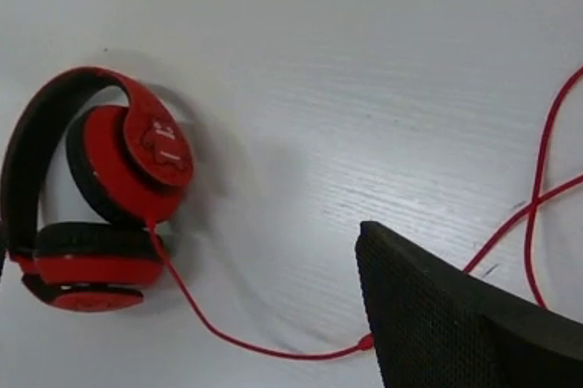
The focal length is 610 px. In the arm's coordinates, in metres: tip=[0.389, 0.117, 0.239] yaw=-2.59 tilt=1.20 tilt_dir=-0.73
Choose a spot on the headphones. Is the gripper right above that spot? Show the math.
Headphones: at (99, 206)
Where the gripper would land: (444, 268)
Offset right in the picture ≈ -0.187 m
Offset up in the picture ≈ 0.041 m
Picture right, in the arm's axes = (cos(yaw), sin(yaw)) = (cos(-2.59), sin(-2.59)) = (-0.852, -0.524)
Picture up, in the arm's axes = (-sin(yaw), cos(yaw)) = (0.524, -0.852)
Move = offset right * picture right + offset up * picture up = -0.187 * (-0.852, -0.524) + 0.041 * (0.524, -0.852) = (0.181, 0.063) m
Goal = tip + move = (0.389, 0.117) + (0.181, 0.063) = (0.570, 0.180) m
Length of the move = sqrt(0.181^2 + 0.063^2) = 0.192 m
Lined up (within 0.02 m)? 0.192 >= 0.02, so no
